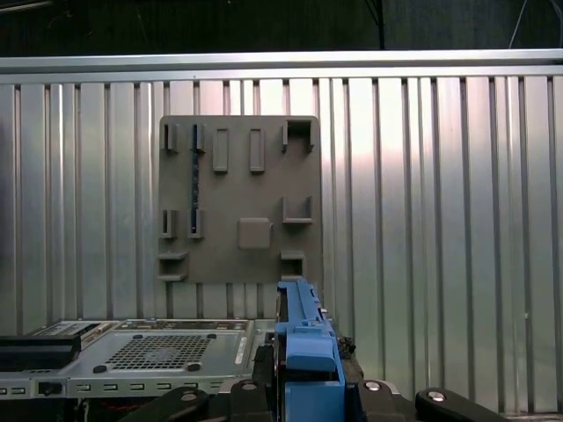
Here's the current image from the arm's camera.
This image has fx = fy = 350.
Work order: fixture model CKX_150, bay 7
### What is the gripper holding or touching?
A blue part between its dark fingers

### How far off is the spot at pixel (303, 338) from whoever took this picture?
About 12.9 cm

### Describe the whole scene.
A grey plate with raised blocks and brackets stands against a ribbed silver metal wall. At the lower left is a metal equipment chassis with a perforated panel. A blue part sits between dark gripper fingers at the bottom, and the area above the wall is dark.

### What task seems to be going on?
A robot seems to be handling parts near an open metal equipment chassis, though the exact step is unclear.

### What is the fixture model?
CKX_150

